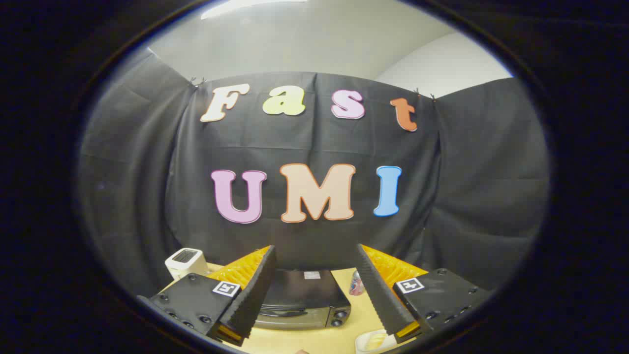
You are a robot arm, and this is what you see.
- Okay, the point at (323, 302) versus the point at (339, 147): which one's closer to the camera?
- The point at (323, 302) sits closer.
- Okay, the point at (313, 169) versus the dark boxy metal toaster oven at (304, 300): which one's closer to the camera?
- The dark boxy metal toaster oven at (304, 300) sits closer.
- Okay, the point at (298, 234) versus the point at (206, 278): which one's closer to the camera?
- The point at (206, 278) sits closer.
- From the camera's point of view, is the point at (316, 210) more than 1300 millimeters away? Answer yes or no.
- no
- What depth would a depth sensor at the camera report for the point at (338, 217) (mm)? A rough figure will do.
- Its depth is about 749 millimeters.
